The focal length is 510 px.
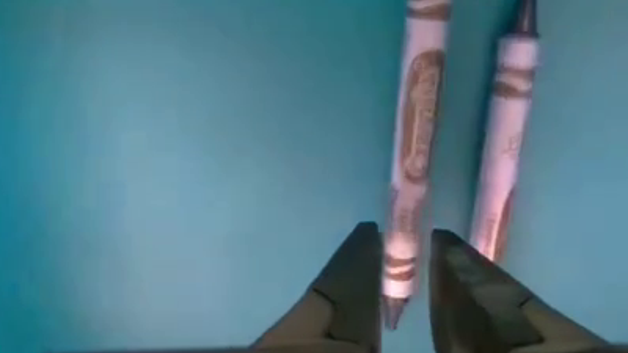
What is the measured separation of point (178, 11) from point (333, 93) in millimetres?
38

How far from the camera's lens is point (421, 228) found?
12.1 cm

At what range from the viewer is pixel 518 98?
0.103 metres

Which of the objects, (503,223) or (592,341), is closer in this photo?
(592,341)

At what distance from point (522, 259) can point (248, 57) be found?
8.3cm

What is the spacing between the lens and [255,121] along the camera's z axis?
0.120 metres

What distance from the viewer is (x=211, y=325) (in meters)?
0.146

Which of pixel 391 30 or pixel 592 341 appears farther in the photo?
pixel 391 30

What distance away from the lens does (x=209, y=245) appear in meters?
0.136

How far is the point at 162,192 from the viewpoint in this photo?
132mm

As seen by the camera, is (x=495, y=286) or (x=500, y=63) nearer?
(x=495, y=286)

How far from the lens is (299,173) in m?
0.124

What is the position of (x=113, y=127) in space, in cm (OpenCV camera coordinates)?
(-4.8, -1.2, 12.6)

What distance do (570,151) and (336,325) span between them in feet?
0.252

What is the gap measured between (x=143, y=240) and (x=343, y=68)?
71 mm

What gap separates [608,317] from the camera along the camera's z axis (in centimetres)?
12.9

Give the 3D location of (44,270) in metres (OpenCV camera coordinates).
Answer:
(-0.074, 0.026, 0.147)

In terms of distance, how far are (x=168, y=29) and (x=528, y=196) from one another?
91 millimetres

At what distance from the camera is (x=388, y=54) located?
0.108 m

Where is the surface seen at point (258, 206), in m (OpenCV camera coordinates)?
(-0.014, 0.007, 0.129)
